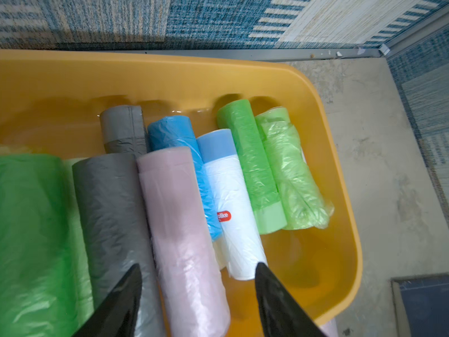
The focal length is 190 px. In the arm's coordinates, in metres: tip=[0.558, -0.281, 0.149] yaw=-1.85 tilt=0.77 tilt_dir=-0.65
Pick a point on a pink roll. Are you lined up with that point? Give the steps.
Pink roll: at (181, 228)
Spot straight below the gripper: (181, 254)
Error right in the picture ≈ -0.001 m
Error up in the picture ≈ 0.016 m
Picture right, in the arm's axes = (cos(yaw), sin(yaw)) = (cos(-1.85), sin(-1.85)) = (-0.276, -0.961)
Picture up, in the arm's axes = (-sin(yaw), cos(yaw)) = (0.961, -0.276)
Move = error right × picture right + error up × picture up = -0.001 × (-0.276, -0.961) + 0.016 × (0.961, -0.276) = (0.016, -0.003) m
Goal = tip + move = (0.558, -0.281) + (0.016, -0.003) = (0.574, -0.284) m
Distance to move = √(0.016² + (-0.003)²) = 0.016 m
Lined up (within 0.02 m)? 0.016 < 0.02, so yes
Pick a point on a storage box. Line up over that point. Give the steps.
Storage box: at (143, 61)
Spot straight below the gripper: (181, 254)
Error right in the picture ≈ -0.034 m
Error up in the picture ≈ 0.141 m
Picture right, in the arm's axes = (cos(yaw), sin(yaw)) = (cos(-1.85), sin(-1.85)) = (-0.276, -0.961)
Picture up, in the arm's axes = (-sin(yaw), cos(yaw)) = (0.961, -0.276)
Move = error right × picture right + error up × picture up = -0.034 × (-0.276, -0.961) + 0.141 × (0.961, -0.276) = (0.145, -0.006) m
Goal = tip + move = (0.558, -0.281) + (0.145, -0.006) = (0.703, -0.287) m
Distance to move = √(0.145² + (-0.006)²) = 0.145 m
Already lined up (within 0.02 m)? 0.145 ≥ 0.02, so no
